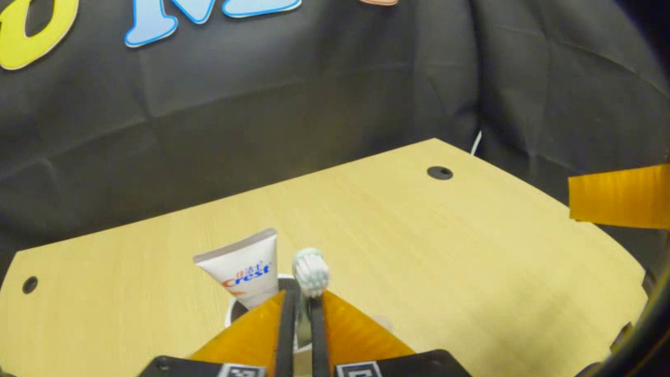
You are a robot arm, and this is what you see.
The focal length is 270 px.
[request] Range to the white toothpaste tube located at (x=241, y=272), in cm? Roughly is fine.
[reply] Somewhere near 14 centimeters.
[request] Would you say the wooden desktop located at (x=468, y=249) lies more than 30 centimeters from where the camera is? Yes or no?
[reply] Yes.
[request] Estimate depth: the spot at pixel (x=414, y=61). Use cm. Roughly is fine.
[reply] 72 centimeters or so.
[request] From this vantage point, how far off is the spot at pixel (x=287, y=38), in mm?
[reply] Somewhere near 551 millimeters.
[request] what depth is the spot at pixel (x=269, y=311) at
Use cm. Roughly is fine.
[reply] I'd estimate 11 centimeters.
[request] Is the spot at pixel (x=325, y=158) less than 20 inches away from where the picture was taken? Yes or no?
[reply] No.
